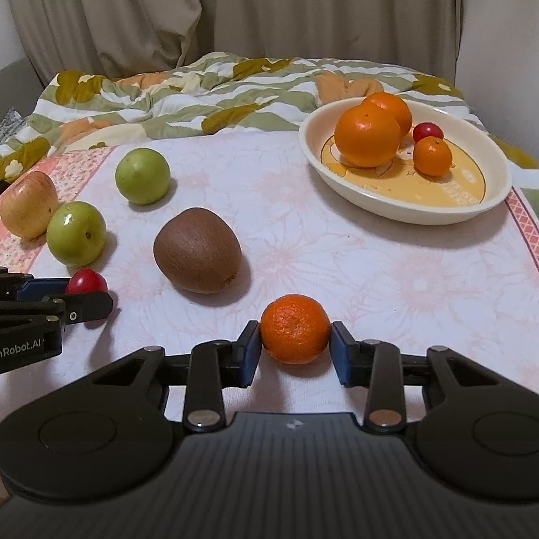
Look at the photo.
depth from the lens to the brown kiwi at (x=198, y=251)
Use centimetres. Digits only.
17.6
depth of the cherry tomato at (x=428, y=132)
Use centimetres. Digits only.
26.8
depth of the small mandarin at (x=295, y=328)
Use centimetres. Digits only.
12.9
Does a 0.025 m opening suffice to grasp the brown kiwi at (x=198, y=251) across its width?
No.
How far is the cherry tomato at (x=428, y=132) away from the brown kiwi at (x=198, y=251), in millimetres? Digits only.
241
